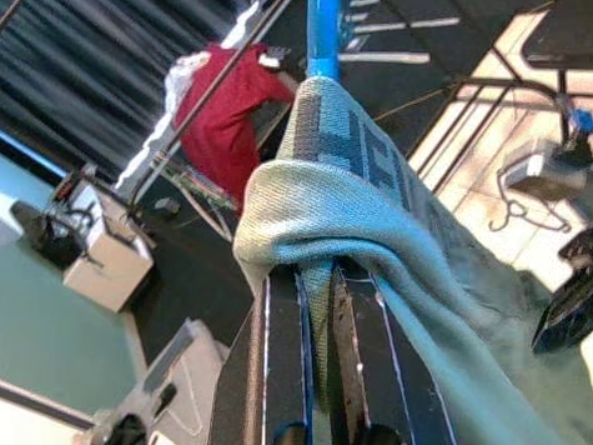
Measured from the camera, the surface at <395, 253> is 11.1 centimetres away.
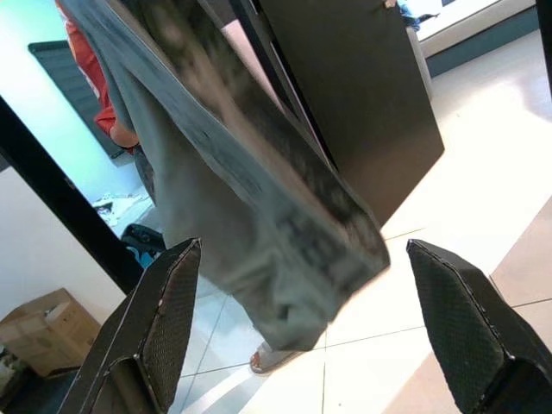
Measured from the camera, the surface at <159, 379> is 7.3 centimetres away.
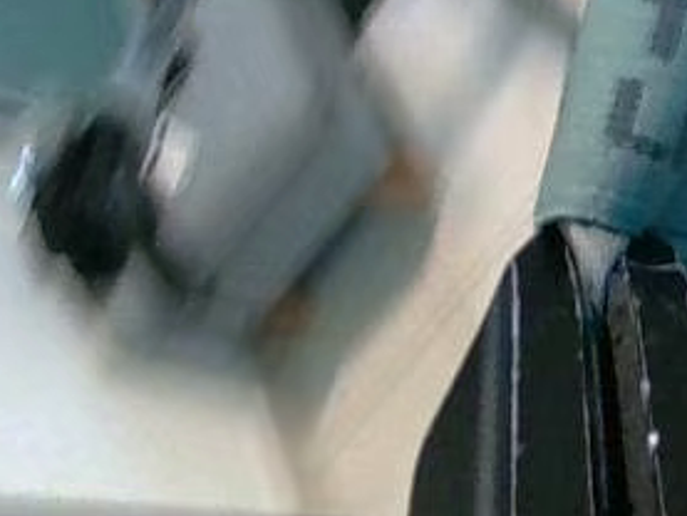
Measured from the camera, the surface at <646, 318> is 8.3 centimetres away.
